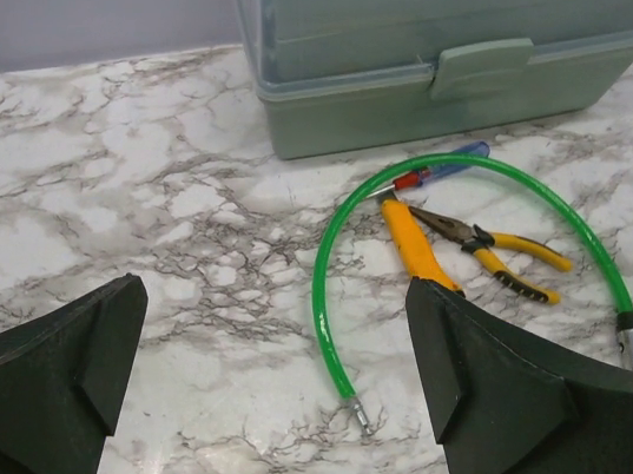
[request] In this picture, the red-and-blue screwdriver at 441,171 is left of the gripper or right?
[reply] right
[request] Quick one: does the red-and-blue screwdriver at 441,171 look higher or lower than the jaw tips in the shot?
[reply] higher
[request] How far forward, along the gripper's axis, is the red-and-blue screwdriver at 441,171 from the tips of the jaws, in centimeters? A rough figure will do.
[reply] ~29 centimeters
